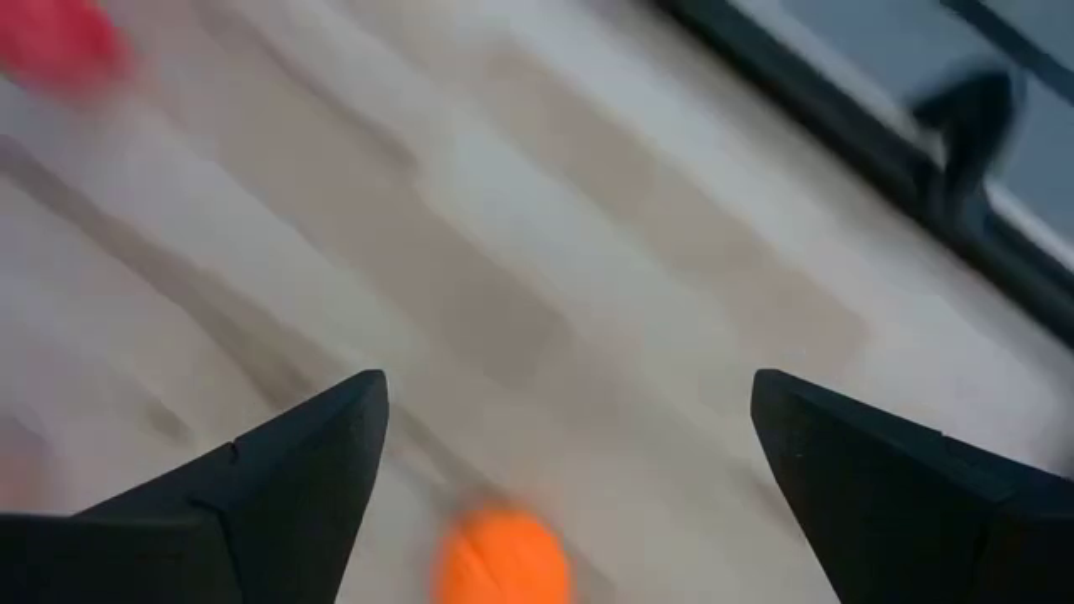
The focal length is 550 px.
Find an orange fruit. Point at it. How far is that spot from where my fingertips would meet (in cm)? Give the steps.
Where the fingertips would meet: at (588, 393), depth ≈ 10.9 cm
Orange fruit: at (505, 567), depth ≈ 19.5 cm
Ahead = object depth − fingertip depth = 19.5 − 10.9 = 8.6 cm
Right of the fingertips ≈ -2.1 cm
Down from the fingertips ≈ 7.7 cm
Straight-line distance = √(ahead² + right² + down²) = √(8.6² + (-2.1)² + 7.7²) = 11.7 cm
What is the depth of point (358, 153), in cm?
24.0
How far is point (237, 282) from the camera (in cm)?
22.9
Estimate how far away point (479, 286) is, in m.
0.239
